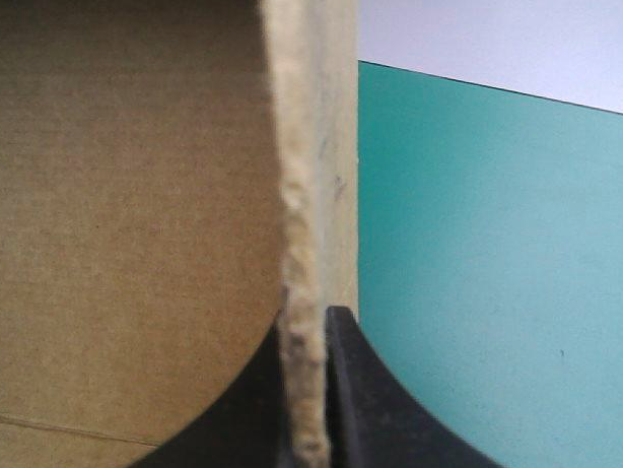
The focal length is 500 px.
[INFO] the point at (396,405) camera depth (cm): 8.0
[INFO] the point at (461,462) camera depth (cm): 6.4
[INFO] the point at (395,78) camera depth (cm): 52.7
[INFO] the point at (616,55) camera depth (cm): 46.1
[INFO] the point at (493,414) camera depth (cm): 35.3
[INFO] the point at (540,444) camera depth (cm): 33.8
